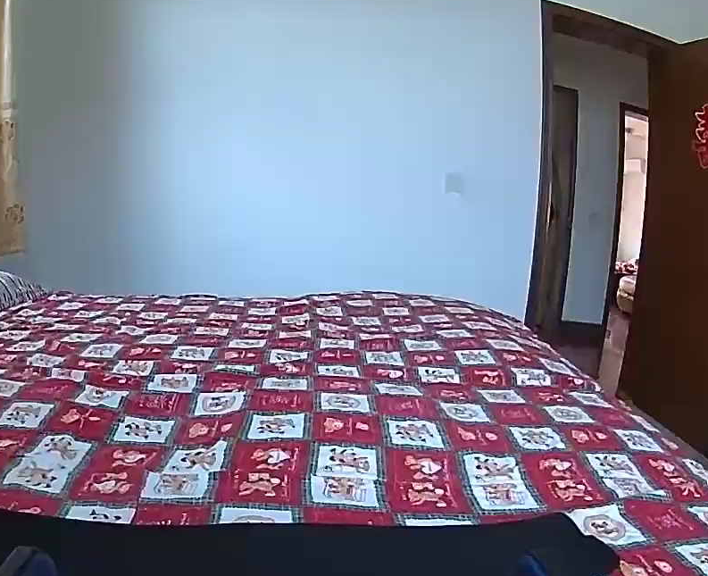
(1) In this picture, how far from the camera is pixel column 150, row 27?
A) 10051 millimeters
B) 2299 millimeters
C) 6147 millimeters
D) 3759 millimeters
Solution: B) 2299 millimeters
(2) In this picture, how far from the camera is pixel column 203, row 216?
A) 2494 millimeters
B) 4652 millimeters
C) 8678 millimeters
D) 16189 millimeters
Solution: A) 2494 millimeters
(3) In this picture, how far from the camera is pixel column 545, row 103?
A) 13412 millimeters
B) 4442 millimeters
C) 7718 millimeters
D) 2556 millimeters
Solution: D) 2556 millimeters
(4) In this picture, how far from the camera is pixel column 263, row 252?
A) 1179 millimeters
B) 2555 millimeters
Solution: B) 2555 millimeters
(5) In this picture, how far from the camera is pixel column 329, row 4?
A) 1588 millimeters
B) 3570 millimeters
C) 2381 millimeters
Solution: C) 2381 millimeters
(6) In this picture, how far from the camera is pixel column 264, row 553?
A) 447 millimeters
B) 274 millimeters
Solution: A) 447 millimeters
